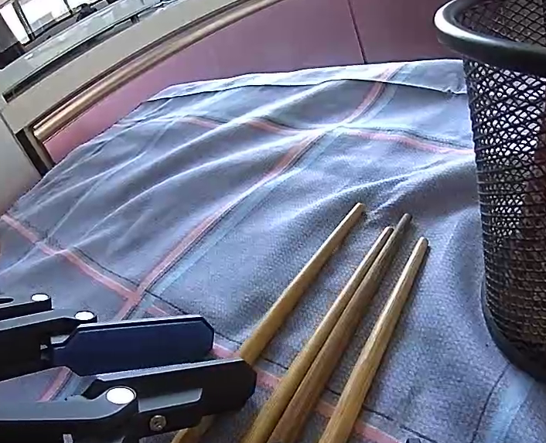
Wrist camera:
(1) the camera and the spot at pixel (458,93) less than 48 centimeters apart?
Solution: yes
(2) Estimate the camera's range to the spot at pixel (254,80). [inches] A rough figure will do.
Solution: 16 inches
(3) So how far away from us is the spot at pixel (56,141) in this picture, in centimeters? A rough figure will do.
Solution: 60 centimeters
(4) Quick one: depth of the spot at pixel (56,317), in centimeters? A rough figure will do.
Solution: 15 centimeters
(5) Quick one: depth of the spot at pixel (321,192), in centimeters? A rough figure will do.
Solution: 23 centimeters
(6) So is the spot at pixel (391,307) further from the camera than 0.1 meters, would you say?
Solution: yes
